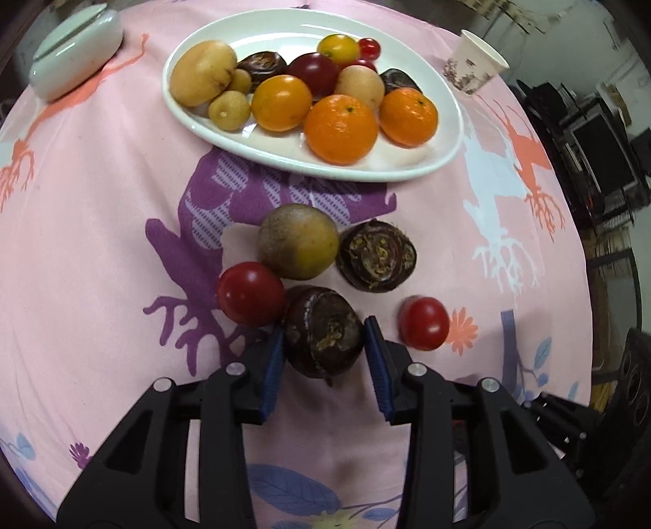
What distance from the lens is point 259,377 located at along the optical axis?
0.075m

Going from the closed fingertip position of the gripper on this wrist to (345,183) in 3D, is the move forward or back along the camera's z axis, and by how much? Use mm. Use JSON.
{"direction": "forward", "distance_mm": 29}

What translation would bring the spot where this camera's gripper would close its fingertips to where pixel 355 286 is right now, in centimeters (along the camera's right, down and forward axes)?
(1.7, -2.0, 0.8)

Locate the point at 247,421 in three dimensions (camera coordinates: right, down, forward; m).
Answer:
(-0.024, 0.050, 0.063)

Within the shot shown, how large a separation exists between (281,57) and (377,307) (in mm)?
195

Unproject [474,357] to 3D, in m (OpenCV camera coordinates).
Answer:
(0.111, 0.073, 0.152)

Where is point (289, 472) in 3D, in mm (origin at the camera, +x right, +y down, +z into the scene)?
(-21, 122, 104)

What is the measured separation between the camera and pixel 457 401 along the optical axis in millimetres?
64

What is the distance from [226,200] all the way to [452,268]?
15.9cm

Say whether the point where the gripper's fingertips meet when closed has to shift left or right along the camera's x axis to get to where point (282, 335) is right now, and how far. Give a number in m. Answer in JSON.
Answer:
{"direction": "left", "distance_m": 0.018}

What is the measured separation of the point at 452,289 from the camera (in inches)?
6.34

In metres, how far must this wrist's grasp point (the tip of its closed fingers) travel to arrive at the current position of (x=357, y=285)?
0.028

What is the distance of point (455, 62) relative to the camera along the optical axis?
20.4cm

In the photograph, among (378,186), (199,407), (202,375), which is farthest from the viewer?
(378,186)

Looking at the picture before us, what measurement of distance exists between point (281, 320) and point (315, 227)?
46 millimetres

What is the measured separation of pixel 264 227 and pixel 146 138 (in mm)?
122

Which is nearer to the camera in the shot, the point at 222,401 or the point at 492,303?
the point at 222,401

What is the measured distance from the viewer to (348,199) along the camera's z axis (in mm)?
156

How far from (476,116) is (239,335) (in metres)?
0.338

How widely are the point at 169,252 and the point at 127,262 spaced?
3.0 centimetres

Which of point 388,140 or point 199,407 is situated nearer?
point 199,407

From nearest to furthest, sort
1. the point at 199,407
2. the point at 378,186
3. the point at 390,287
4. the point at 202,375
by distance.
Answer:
the point at 199,407 < the point at 202,375 < the point at 390,287 < the point at 378,186

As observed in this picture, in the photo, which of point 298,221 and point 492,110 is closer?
point 298,221

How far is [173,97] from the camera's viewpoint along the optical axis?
0.356 ft

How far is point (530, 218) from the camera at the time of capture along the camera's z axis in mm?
208

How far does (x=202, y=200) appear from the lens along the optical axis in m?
0.132

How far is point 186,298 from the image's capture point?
0.116 m
